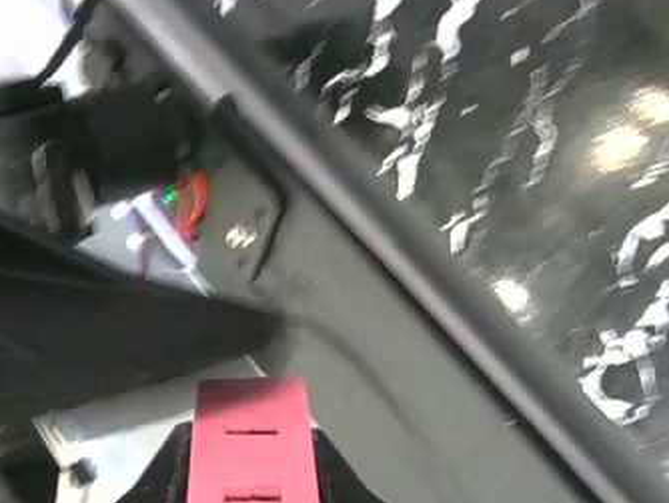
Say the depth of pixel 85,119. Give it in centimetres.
Roughly 41.0 centimetres from the viewpoint.

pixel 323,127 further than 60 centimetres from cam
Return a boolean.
false

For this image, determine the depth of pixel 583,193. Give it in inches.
I'd say 11.4 inches.

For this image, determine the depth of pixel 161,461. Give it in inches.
I'd say 4.5 inches.

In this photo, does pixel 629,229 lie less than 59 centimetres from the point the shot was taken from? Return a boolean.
true

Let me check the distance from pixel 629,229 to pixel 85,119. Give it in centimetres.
About 27.2 centimetres, straight-line.

